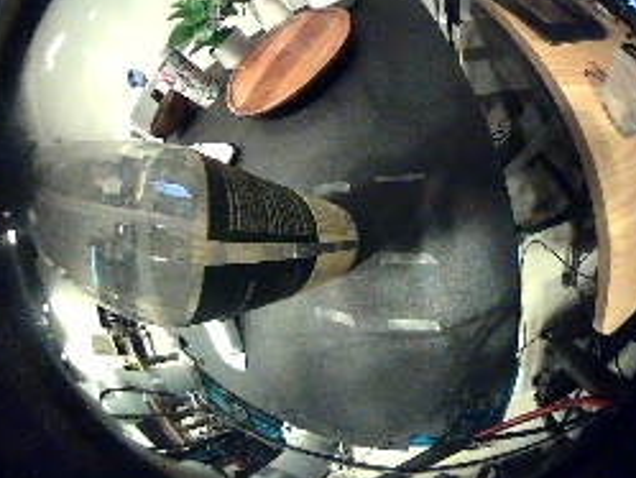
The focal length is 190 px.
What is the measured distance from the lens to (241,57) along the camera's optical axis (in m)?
0.309

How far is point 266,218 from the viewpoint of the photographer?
8.3cm

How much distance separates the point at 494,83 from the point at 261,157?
3.359 ft

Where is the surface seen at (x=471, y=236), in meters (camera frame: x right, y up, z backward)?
(0.131, -0.007, -0.136)

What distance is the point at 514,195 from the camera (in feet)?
1.989

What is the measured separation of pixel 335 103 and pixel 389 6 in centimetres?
25.6

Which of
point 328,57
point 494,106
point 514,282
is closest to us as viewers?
point 514,282

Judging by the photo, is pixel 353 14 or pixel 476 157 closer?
pixel 476 157

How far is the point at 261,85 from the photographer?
23.4 cm

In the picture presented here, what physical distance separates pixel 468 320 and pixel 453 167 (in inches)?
5.70

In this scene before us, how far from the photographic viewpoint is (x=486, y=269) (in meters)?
0.130

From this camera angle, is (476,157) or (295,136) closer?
(476,157)

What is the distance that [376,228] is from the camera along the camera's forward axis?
18.0cm

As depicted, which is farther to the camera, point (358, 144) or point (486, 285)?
point (358, 144)

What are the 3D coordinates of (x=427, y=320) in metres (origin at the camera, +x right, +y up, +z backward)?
(0.094, -0.081, -0.158)

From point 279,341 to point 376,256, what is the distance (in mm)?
169

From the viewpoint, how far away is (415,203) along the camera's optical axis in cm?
16.1

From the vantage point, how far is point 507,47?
212mm

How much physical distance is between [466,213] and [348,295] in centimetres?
13.7

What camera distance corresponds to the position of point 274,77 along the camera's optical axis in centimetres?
22.1

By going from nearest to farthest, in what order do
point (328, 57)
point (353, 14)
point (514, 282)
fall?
point (514, 282) → point (328, 57) → point (353, 14)

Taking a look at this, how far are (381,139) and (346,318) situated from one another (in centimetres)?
19.3

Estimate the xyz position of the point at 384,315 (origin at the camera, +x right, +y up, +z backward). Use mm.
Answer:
(60, -76, -178)
